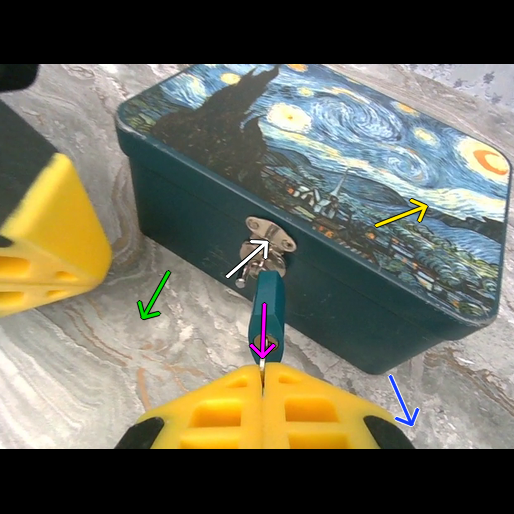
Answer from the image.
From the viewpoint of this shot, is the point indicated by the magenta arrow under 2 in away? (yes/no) No.
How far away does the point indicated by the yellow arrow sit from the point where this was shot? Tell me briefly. Maybe 5.5 in.
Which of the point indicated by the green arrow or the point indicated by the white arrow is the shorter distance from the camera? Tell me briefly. Going with the point indicated by the white arrow.
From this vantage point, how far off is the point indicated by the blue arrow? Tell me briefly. 6.3 in.
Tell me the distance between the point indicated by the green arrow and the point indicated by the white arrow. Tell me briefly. Approximately 3.1 in.
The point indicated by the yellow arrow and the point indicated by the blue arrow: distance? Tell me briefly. 4.3 in
